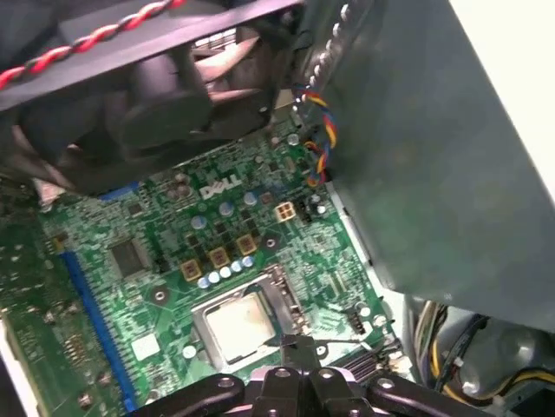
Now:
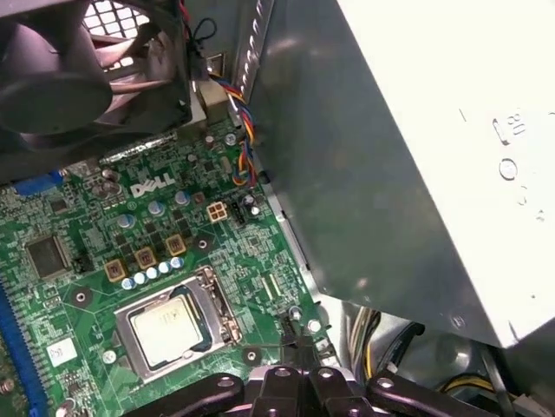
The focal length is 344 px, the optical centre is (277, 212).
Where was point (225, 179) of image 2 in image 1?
[289, 178]
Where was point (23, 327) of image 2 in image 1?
[110, 324]
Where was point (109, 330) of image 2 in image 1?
[187, 326]
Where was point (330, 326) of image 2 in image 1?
[394, 320]
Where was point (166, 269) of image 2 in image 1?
[238, 268]
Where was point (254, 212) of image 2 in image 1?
[320, 211]
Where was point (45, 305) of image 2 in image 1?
[128, 303]
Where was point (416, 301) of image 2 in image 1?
[517, 302]
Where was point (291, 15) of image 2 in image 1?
[390, 23]
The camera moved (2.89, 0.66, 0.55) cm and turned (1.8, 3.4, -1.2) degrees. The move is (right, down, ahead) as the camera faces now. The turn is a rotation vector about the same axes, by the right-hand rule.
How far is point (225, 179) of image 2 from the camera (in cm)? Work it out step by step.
Match in image 1: (289, 178)
Lens distortion: small
With the camera's turn undone = (289, 178) rotated by (-1.8, -3.4, 1.2) degrees = (269, 189)
Shift in x = 269 - 225 = 44 px
Pixels from centre = 269 - 277 = -8 px
Depth = (focal length * move right - pixels from centre * move ahead) / shift = (344 * 2.89 - (-8) * 0.55) / 44 = (994.16 - (-4.4)) / 44 = 998.56 / 44 = 22.7 cm
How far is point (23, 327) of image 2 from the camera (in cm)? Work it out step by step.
Match in image 1: (110, 324)
Lens distortion: small
With the camera's turn undone = (110, 324) rotated by (-1.8, -3.4, 1.2) degrees = (79, 336)
Shift in x = 79 - 23 = 56 px
Pixels from centre = 79 - 277 = -198 px
Depth = (focal length * move right - pixels from centre * move ahead) / shift = (344 * 2.89 - (-198) * 0.55) / 56 = (994.16 - (-108.9)) / 56 = 1103.06 / 56 = 19.7 cm
